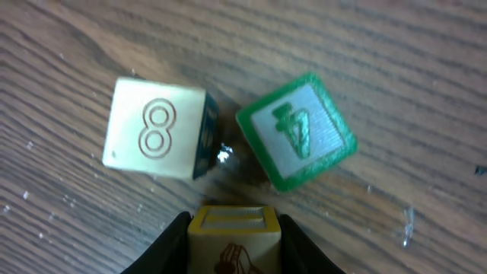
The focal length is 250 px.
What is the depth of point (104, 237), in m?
0.11
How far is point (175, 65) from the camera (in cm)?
11.1
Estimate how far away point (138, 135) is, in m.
0.08
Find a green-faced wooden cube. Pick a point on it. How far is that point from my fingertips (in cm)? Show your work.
Where the fingertips would meet: at (240, 226), depth ≈ 9.5 cm
Green-faced wooden cube: at (298, 134), depth ≈ 7.7 cm
Ahead = object depth - fingertip depth = 7.7 - 9.5 = -1.8 cm
Right of the fingertips ≈ 1.8 cm
Down from the fingertips ≈ -3.5 cm
Total distance = sqrt(ahead^2 + right^2 + down^2) = sqrt((-1.8)^2 + 1.8^2 + (-3.5)^2) = 4.3 cm
